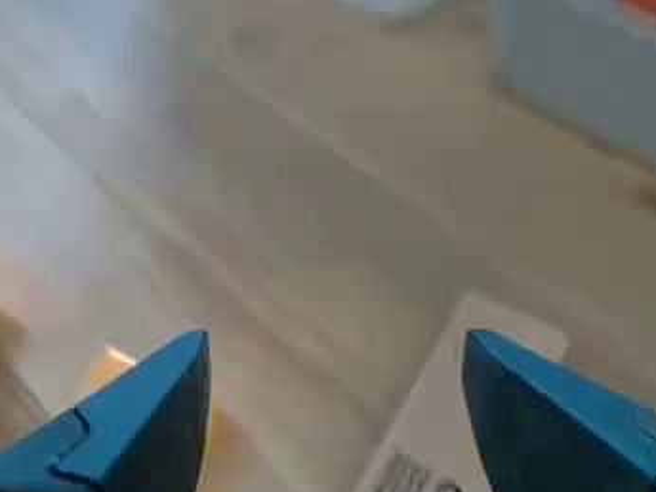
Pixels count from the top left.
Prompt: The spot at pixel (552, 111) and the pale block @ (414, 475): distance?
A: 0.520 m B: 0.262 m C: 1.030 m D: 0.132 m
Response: D

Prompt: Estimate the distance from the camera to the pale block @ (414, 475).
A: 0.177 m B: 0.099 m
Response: A

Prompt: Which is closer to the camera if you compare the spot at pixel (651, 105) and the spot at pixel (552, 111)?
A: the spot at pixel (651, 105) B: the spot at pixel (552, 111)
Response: A

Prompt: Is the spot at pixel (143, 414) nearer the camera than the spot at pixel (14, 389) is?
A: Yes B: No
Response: A

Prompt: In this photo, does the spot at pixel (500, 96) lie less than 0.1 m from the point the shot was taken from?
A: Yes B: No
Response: B

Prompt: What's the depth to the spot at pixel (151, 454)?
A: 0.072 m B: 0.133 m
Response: A

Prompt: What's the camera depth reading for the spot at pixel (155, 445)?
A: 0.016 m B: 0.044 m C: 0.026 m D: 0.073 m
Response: D

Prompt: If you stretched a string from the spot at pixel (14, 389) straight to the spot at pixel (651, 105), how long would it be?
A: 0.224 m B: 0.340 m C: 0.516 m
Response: A

